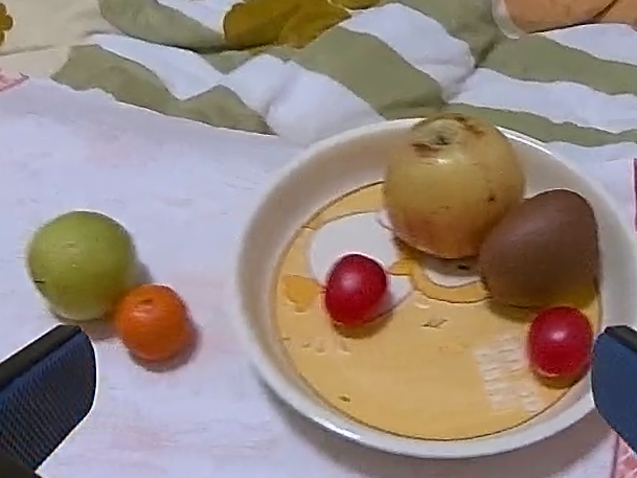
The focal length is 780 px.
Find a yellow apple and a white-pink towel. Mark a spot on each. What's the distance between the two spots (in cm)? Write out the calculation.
Yellow apple: pixel (453, 186), depth ≈ 36.7 cm
White-pink towel: pixel (171, 448), depth ≈ 32.9 cm
Difference across the image ≈ 17.5 cm
Depth difference = 36.7 − 32.9 = 3.8 cm
Distance = √(difference across the image² + depth difference²) = √(17.5² + 3.8²) = 17.9 cm
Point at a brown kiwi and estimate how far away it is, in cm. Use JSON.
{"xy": [539, 249], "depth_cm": 35.1}
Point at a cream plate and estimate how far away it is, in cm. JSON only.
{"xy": [286, 186], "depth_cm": 40.7}
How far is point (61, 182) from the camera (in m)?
0.455
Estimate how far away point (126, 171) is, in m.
0.462
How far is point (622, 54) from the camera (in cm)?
84.5
